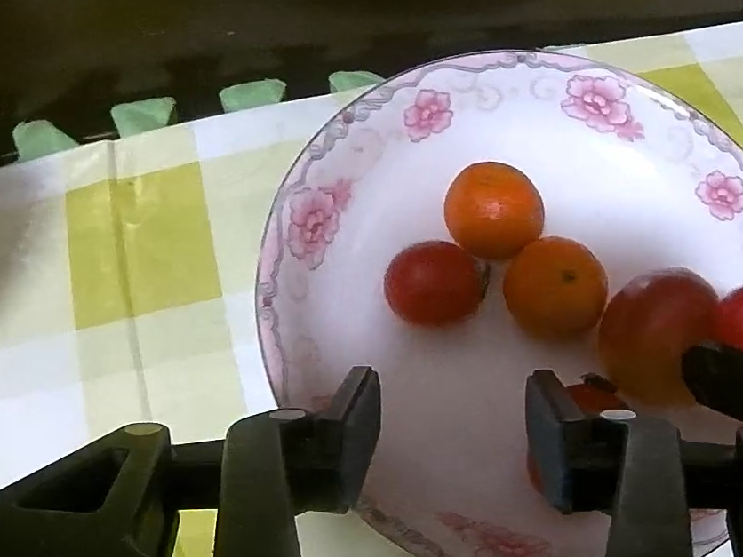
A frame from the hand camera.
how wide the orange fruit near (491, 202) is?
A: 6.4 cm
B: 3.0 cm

B

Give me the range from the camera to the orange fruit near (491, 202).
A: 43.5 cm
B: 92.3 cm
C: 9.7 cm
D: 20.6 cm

D

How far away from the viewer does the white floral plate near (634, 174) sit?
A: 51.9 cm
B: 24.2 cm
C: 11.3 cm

B

